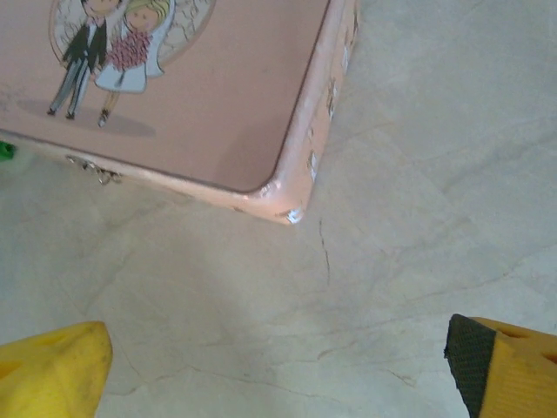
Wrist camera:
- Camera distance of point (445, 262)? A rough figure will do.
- about 212 mm
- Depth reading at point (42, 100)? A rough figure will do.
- about 206 mm
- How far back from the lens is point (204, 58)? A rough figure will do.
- about 183 mm
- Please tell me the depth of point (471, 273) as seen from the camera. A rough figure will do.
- about 207 mm
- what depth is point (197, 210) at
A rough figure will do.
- about 260 mm
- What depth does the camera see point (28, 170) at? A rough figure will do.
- about 310 mm
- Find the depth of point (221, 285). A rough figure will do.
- about 243 mm
